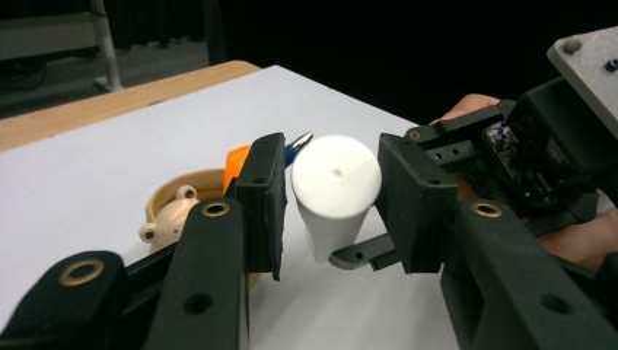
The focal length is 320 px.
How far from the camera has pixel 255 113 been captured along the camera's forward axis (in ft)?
1.519

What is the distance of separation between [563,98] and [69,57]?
243.7 cm

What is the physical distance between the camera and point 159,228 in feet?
0.526

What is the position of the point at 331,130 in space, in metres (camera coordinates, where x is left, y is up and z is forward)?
(-0.033, 0.065, 0.458)

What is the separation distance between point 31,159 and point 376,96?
867mm

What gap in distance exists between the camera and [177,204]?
16.6 cm

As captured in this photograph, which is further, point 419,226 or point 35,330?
point 419,226

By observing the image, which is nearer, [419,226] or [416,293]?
[419,226]

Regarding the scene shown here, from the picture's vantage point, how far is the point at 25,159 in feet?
1.028

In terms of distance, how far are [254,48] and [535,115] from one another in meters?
1.360

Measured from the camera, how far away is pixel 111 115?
0.428 meters

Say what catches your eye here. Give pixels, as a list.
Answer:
- blue pen (296, 142)

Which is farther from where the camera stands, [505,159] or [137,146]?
[137,146]

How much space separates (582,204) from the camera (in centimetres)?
15.0

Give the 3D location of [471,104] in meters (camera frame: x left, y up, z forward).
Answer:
(-0.107, 0.047, 0.208)

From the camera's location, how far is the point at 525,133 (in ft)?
0.503

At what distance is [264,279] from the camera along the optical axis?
0.839ft

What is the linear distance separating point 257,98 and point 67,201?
0.966 ft
